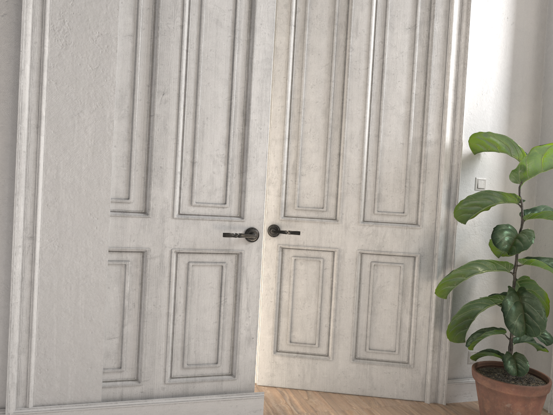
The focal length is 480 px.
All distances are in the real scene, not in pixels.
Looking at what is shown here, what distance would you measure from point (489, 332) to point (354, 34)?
190 centimetres

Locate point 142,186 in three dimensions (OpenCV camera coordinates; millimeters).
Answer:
(-678, -129, 2420)

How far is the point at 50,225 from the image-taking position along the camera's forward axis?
227 cm

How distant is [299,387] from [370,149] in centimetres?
154

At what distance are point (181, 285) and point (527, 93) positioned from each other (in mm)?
2433

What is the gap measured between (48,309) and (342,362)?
67.5 inches

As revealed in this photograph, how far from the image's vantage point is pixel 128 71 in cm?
238

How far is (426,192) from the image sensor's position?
2.89m

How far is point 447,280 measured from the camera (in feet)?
8.69

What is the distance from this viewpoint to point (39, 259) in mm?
2260

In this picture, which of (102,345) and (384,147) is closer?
(102,345)

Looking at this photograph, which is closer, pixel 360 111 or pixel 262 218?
pixel 262 218

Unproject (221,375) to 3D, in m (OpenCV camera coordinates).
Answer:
(-0.30, 0.88, 2.58)

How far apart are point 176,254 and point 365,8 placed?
6.07 feet

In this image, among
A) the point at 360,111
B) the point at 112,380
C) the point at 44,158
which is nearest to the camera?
the point at 44,158

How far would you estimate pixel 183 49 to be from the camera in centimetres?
243

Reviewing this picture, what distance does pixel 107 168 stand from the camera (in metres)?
2.33

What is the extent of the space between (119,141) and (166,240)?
545 millimetres

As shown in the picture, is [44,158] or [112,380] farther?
[112,380]

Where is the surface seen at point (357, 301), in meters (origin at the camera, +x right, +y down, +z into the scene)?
(0.50, 0.56, 2.96)

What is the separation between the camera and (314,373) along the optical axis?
9.81 feet

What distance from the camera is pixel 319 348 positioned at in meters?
3.00

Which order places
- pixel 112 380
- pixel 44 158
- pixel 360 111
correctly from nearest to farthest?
1. pixel 44 158
2. pixel 112 380
3. pixel 360 111
